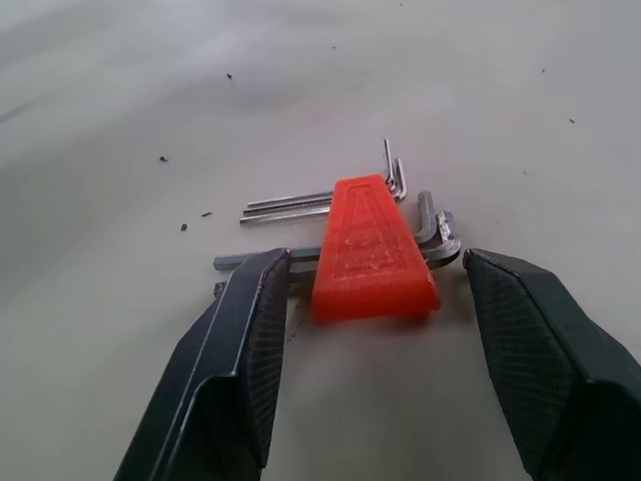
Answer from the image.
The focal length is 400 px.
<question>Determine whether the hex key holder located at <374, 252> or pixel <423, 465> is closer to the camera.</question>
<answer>Pixel <423, 465>, it seems.</answer>
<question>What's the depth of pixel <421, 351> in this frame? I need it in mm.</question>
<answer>It's about 95 millimeters away.</answer>
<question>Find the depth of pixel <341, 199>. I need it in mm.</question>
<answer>Maybe 117 millimeters.</answer>
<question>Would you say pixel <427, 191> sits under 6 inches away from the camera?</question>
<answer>Yep</answer>
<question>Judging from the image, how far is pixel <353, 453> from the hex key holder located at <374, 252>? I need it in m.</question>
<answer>Roughly 0.045 meters.</answer>
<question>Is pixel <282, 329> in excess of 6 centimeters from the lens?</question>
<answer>Yep</answer>
